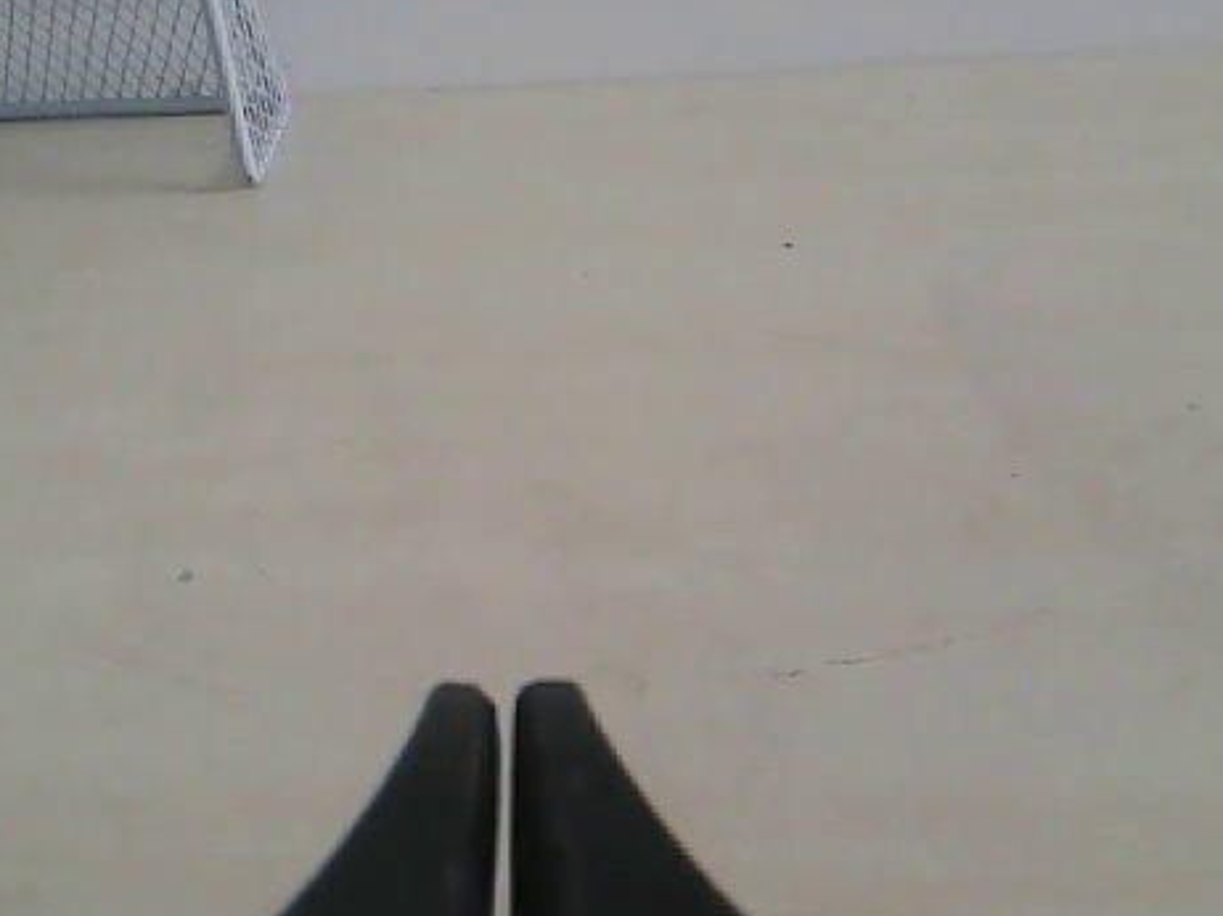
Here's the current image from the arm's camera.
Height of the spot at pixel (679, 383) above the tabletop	0 millimetres
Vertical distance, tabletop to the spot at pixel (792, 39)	17 millimetres
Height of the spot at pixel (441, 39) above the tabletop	26 millimetres
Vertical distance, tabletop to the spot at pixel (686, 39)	20 millimetres
